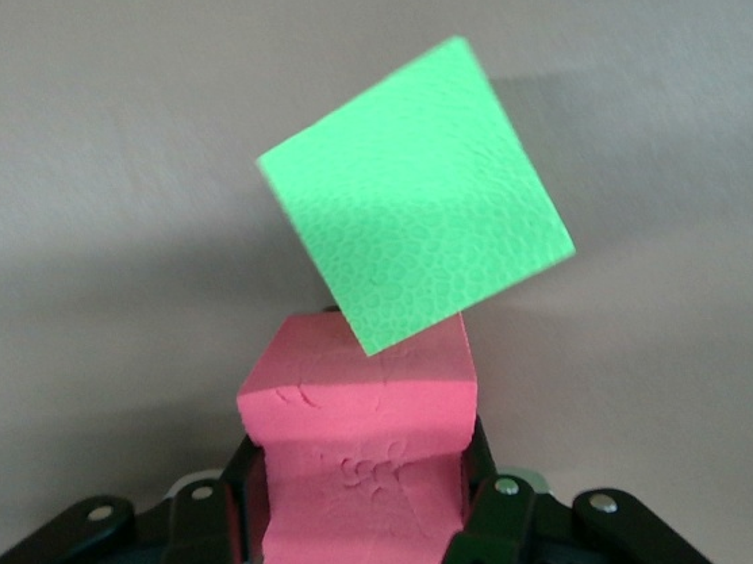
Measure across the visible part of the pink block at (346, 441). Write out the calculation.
Physical span ≈ 5.5 cm
Edges: (256, 441), (468, 441)
Span in the image = 468 - 256 = 212 px
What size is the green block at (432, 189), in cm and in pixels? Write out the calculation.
Physical span ≈ 5.8 cm
Edges: (311, 255), (519, 142)
Span in the image = √((519 - 311)² + (255 - 142)²) = 237 px
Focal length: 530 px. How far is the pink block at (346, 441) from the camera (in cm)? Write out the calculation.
Depth = focal length × physical span / span in the image = 530 × 5.5 / 212 = 13.8 cm
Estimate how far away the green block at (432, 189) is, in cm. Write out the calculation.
Depth = focal length × physical span / span in the image = 530 × 5.8 / 237 = 13.0 cm
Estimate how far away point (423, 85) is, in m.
0.12
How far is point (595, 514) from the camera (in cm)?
10.2
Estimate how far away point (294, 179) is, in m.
0.13
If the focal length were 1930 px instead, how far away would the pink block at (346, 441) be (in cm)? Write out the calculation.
Depth = focal length × physical span / span in the image = 1930 × 5.5 / 212 = 50.1 cm
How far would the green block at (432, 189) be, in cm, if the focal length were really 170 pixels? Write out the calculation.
Depth = focal length × physical span / span in the image = 170 × 5.8 / 237 = 4.2 cm
